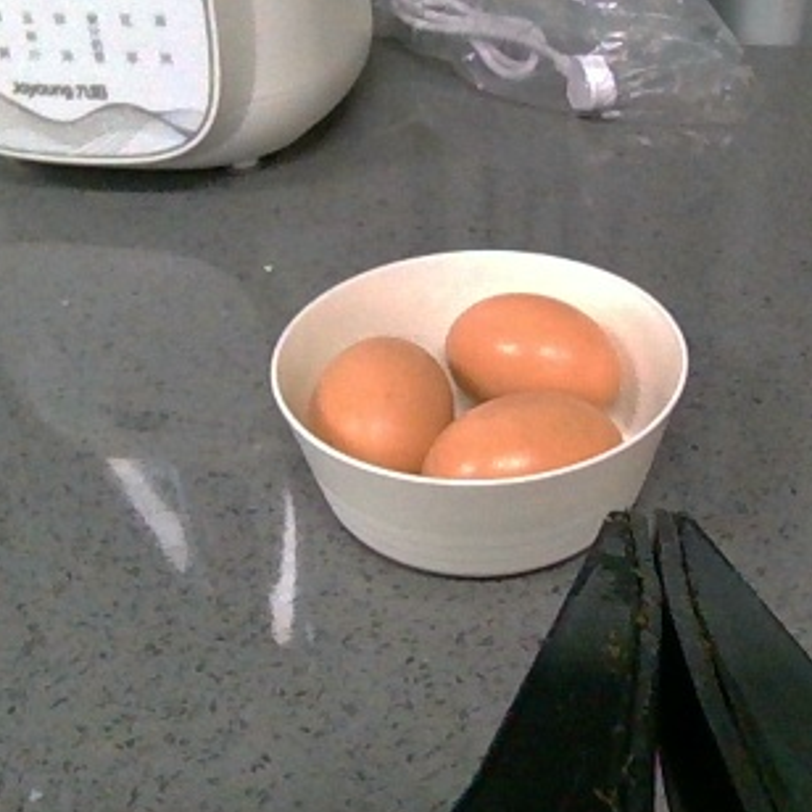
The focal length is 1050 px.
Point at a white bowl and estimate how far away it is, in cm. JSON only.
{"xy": [515, 523], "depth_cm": 26.7}
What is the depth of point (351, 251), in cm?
45.4
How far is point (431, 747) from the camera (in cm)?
24.4
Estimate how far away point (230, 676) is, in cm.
26.0
